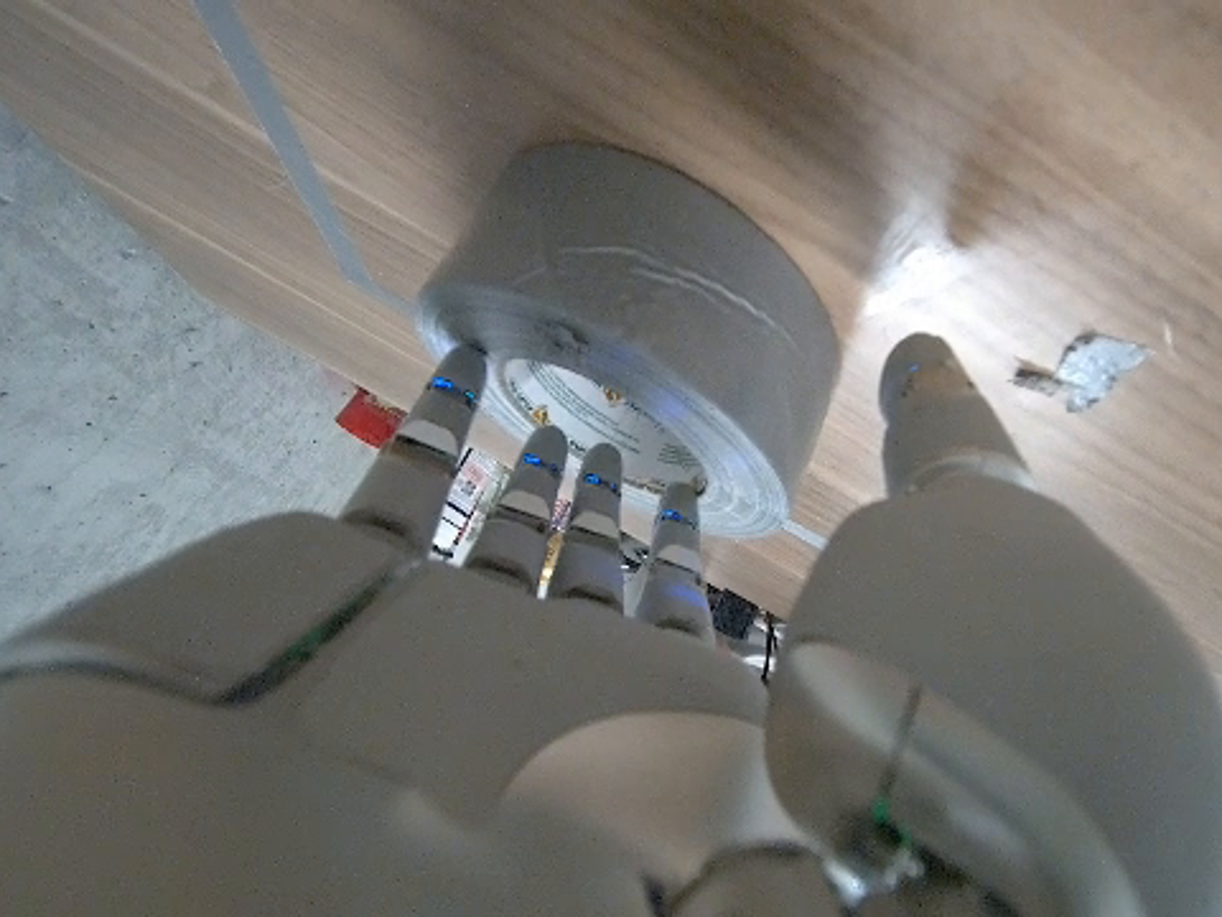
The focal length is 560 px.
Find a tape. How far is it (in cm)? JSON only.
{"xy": [645, 304], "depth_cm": 14.0}
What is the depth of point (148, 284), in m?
0.47
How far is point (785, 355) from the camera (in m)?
0.16
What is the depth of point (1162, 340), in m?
0.13
